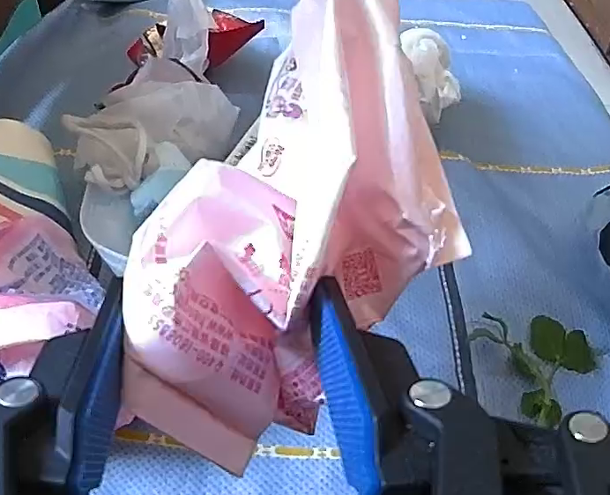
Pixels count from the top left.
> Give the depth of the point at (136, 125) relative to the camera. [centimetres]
Maybe 22.9 cm.
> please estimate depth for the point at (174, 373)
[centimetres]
It's roughly 10.3 cm from the lens.
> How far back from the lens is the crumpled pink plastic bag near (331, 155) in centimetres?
It's about 11.9 cm away.
